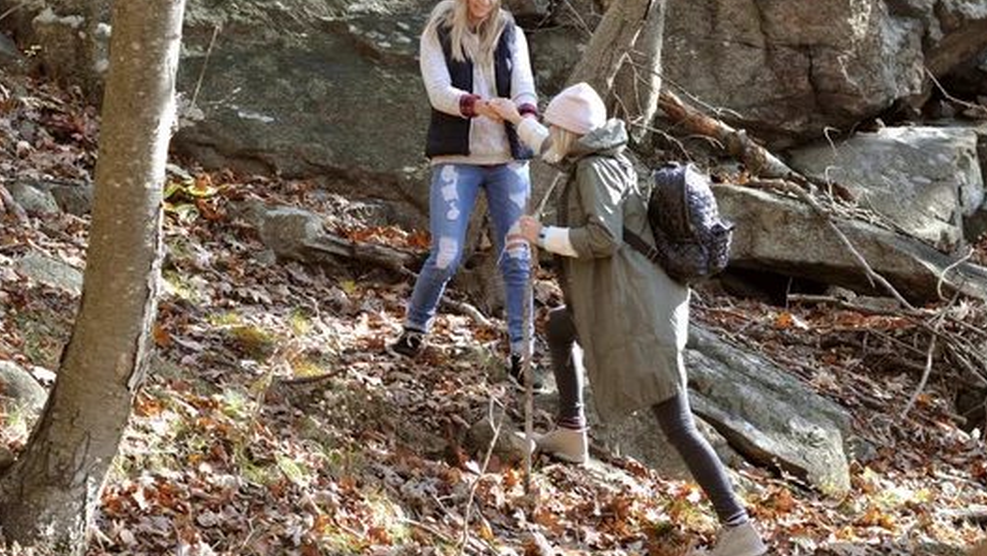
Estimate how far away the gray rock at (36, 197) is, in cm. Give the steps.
Opposite edges: (7, 187), (59, 211)
Physical span ≈ 36.7 cm
Span in pixels = √((59 - 7)² + (211 - 187)²) = 57 px
Focal length ≈ 1280 px
Distance = focal length · physical span / span in pixels = 1280 · 36.7 / 57 = 824.1 cm
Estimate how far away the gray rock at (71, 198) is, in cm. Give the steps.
Opposite edges: (46, 187), (91, 187)
Physical span ≈ 29.8 cm
Span in pixels = 91 - 46 = 45 px
Distance = focal length · physical span / span in pixels = 1280 · 29.8 / 45 = 847.6 cm
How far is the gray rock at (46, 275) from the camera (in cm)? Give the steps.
Opposite edges: (17, 260), (81, 284)
Physical span ≈ 38.3 cm
Span in pixels = √((81 - 17)² + (284 - 260)²) = 68 px
Distance = focal length · physical span / span in pixels = 1280 · 38.3 / 68 = 720.9 cm
